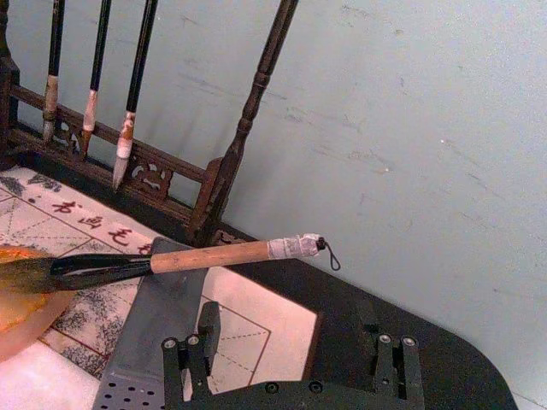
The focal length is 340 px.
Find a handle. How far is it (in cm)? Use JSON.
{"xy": [297, 247], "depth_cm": 21.2}
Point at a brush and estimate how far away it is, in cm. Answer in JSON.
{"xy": [126, 134], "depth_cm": 30.3}
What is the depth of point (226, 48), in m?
0.384
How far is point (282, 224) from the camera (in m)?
0.444
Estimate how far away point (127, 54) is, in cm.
42.0
